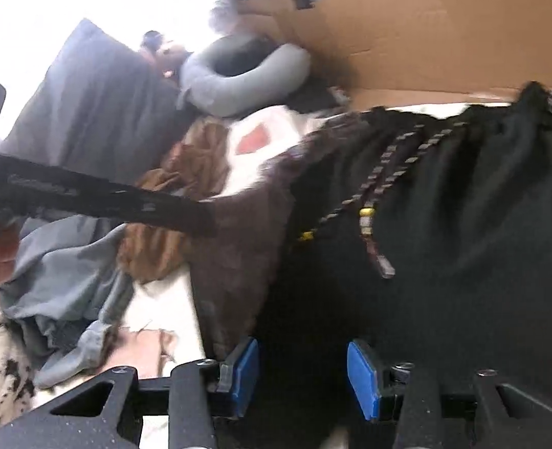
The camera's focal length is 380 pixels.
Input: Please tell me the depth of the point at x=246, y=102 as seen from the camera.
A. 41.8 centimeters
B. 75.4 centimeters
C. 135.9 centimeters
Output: B
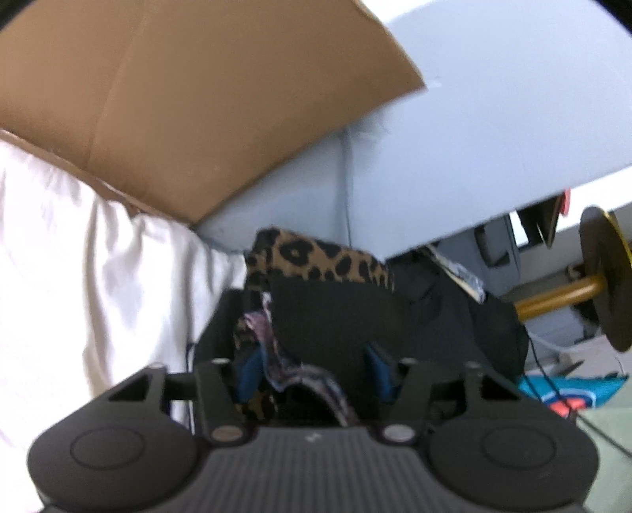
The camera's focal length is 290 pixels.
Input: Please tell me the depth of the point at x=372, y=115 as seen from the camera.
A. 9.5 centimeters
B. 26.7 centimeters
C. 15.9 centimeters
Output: C
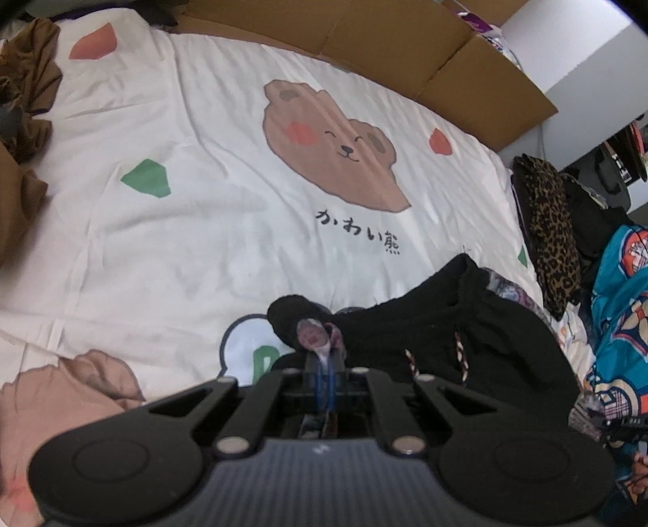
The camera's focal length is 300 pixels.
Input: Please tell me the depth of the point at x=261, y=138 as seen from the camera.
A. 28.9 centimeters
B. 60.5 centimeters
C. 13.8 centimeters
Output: A
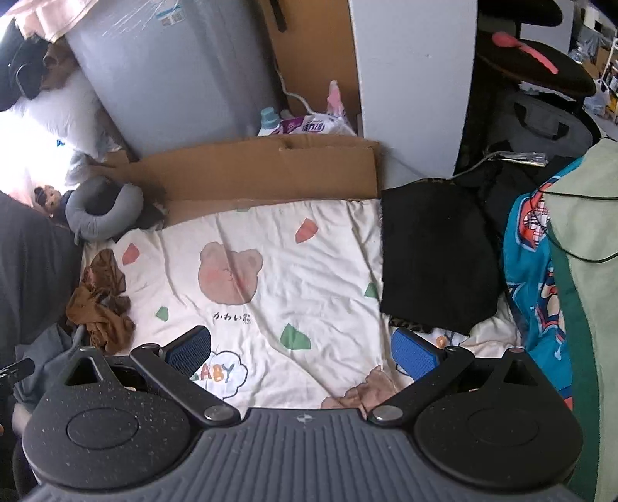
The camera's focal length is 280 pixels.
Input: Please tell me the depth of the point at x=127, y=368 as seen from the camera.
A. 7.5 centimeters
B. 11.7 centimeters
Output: A
